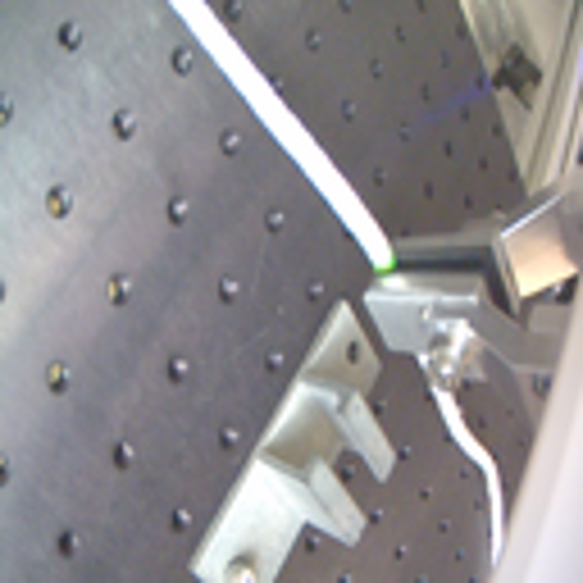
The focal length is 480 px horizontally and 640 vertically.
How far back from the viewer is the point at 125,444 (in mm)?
122

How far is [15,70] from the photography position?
10.4 centimetres

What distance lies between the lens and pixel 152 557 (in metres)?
0.126

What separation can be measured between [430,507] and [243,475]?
10.6cm

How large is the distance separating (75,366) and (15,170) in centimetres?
4.0

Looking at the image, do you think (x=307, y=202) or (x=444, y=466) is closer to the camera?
(x=307, y=202)

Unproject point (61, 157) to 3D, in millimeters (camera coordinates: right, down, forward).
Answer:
(-58, -26, 112)

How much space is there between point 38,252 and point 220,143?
0.193ft

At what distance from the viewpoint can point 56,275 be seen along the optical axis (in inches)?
4.39

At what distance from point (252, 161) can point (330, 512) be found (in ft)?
0.273

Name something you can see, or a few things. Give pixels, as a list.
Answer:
- cable (284, 125)

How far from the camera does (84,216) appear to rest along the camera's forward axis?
0.116m

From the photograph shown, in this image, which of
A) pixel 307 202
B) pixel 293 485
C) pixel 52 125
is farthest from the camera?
pixel 307 202

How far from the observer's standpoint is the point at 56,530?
110mm

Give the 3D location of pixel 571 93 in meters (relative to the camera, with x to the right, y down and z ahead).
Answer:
(0.240, -0.125, 0.346)

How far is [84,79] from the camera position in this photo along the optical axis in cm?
11.5

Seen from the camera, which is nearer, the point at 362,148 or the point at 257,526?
the point at 257,526

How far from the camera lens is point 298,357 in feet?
0.521
